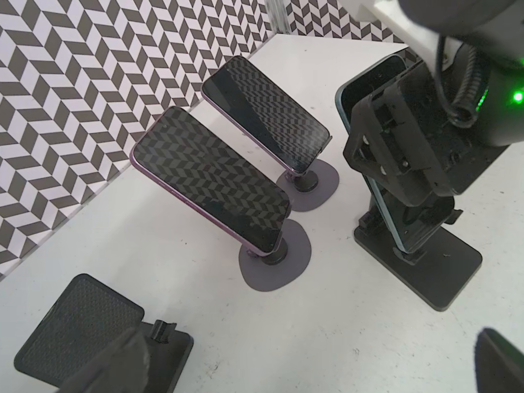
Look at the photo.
### How far ahead of the fingertips is the purple-edged phone seen at (188,160), measured along the gripper's pointing direction? Measure in centimeters. Just the number.
19.6

### The purple-edged phone seen at (188,160): left or right of the hand?
left

